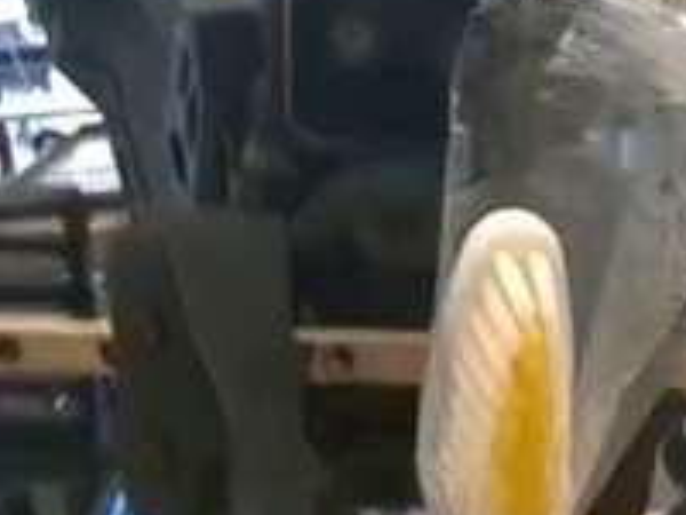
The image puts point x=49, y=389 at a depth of 8.6 inches.
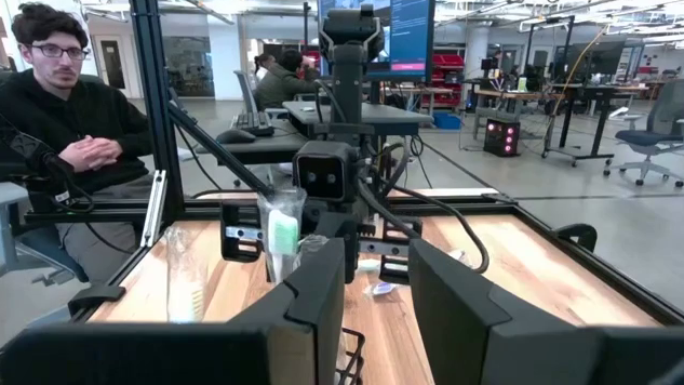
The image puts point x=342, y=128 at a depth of 14.7 inches.
